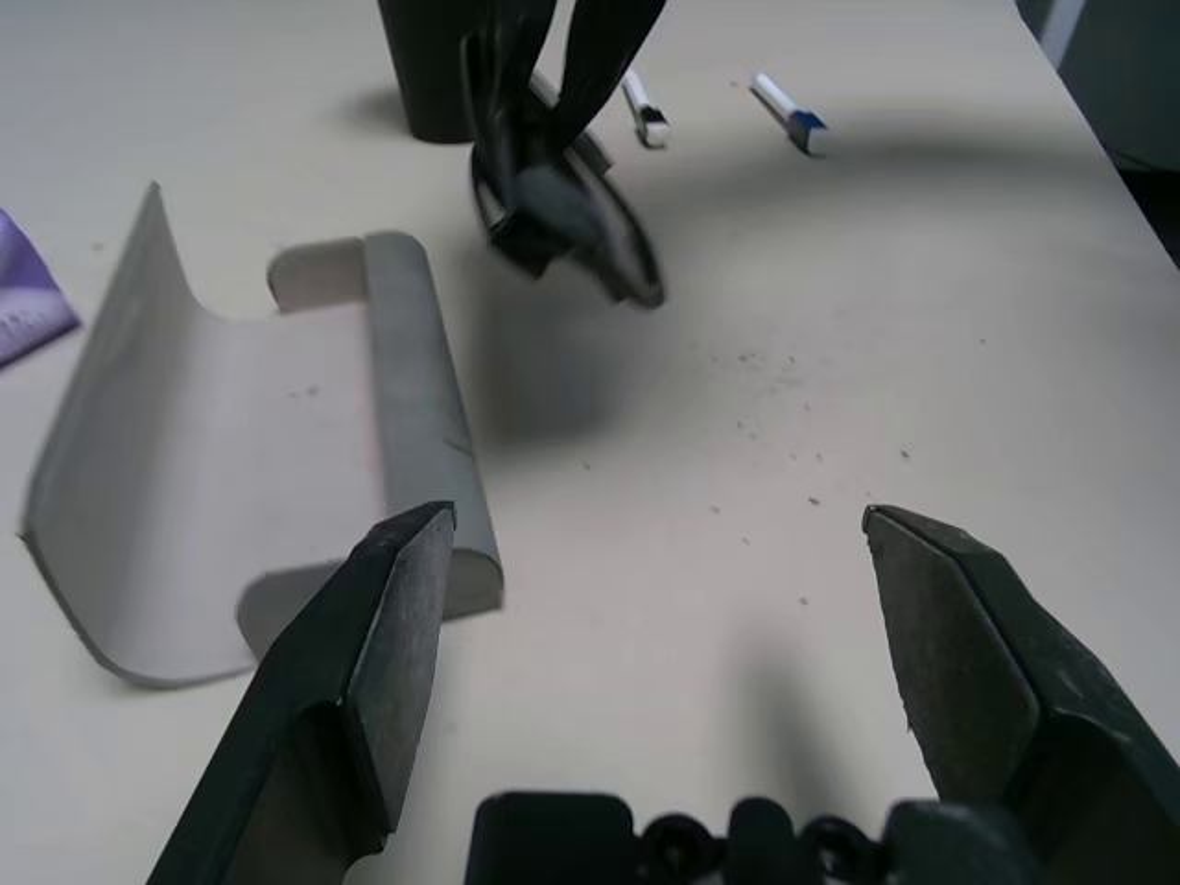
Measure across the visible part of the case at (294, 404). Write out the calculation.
Real size ≈ 10.0 cm
Edges: (33, 469), (452, 365)
Size in the image = √((452 - 33)² + (469 - 365)²) = 432 px
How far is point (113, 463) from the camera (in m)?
0.169
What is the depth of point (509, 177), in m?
0.155
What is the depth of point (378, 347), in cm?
20.8
